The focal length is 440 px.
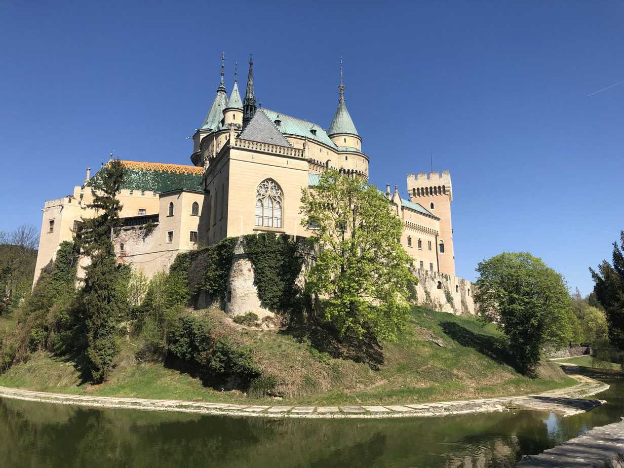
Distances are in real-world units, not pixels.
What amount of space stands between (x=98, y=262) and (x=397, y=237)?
69.6ft

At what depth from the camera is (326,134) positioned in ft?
219

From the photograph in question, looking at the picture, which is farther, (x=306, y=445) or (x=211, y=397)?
(x=211, y=397)

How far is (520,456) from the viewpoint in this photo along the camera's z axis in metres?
15.0

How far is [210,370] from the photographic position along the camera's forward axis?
89.1ft

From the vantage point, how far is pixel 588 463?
10430mm

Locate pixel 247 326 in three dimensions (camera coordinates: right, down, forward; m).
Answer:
(-4.19, 6.04, 28.75)

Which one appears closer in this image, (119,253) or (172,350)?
(172,350)

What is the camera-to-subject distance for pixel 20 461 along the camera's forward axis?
1475cm

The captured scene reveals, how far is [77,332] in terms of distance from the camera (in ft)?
112

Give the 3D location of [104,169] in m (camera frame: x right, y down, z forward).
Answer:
(-17.64, -5.44, 37.56)

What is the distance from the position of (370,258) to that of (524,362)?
1706cm

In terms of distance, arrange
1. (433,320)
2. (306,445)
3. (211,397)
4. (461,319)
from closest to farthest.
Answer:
(306,445), (211,397), (433,320), (461,319)

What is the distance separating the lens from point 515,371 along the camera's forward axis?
33.9 meters

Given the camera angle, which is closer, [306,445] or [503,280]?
[306,445]

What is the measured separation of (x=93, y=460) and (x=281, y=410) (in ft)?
30.2

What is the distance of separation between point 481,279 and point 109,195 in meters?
32.0

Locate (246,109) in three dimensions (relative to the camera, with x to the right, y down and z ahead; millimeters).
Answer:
(-7011, -13345, 47312)

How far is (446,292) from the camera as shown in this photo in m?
55.8

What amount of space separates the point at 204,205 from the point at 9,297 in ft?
71.2

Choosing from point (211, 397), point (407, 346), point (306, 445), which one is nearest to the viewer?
point (306, 445)

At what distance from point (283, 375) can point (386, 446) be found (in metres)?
9.65

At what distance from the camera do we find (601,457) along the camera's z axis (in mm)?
11078
